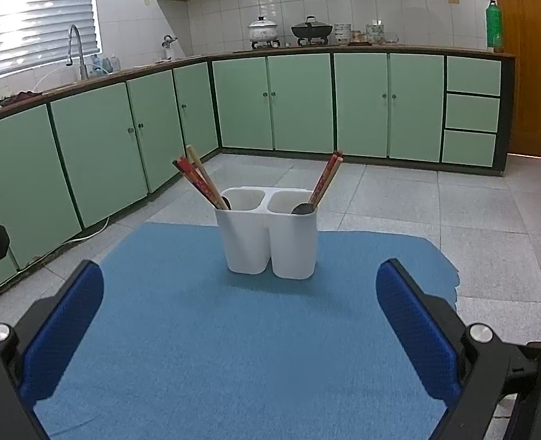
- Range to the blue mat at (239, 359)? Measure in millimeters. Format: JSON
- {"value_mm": 389}
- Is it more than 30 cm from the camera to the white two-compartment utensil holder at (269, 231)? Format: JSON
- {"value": true}
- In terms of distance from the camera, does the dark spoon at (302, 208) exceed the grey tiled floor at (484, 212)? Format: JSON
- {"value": false}
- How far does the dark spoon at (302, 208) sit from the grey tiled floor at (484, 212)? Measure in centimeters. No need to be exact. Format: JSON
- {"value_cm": 154}
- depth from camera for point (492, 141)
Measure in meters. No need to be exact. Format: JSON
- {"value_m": 1.74}
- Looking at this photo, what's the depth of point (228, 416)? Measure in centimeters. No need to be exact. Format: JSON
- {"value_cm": 32}
